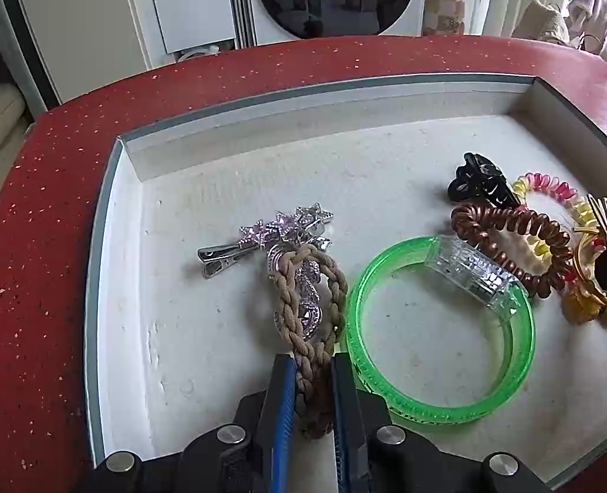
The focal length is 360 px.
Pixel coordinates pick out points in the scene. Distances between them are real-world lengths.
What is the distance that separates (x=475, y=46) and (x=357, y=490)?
419 mm

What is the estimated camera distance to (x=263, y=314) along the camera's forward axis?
144mm

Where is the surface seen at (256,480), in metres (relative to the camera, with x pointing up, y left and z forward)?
(-0.048, 0.010, 0.064)

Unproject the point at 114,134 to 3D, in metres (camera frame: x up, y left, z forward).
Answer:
(0.091, 0.149, 0.250)

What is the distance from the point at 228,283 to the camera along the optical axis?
15.5 centimetres

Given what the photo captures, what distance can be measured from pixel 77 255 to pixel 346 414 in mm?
174

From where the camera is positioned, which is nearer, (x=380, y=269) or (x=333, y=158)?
(x=380, y=269)

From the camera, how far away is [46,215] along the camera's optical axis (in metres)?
0.203

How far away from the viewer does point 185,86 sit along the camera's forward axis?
0.283 metres

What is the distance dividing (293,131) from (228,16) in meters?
1.015

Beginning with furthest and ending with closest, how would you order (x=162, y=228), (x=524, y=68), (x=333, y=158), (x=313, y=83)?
1. (x=524, y=68)
2. (x=313, y=83)
3. (x=333, y=158)
4. (x=162, y=228)

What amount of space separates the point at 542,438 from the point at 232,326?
0.438 feet

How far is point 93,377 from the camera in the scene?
0.327ft

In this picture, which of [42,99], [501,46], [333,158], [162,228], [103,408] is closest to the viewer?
[103,408]

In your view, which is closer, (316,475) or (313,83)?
(316,475)

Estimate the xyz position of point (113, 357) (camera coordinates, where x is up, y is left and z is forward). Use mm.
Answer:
(-40, 71, 117)

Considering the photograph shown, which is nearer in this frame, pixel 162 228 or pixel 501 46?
pixel 162 228

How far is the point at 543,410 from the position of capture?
0.109 metres

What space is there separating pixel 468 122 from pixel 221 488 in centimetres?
24.7

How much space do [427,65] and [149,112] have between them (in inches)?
9.55

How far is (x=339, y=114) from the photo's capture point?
20.5cm

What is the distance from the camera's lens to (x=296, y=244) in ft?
0.509

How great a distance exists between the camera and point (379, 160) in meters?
0.197
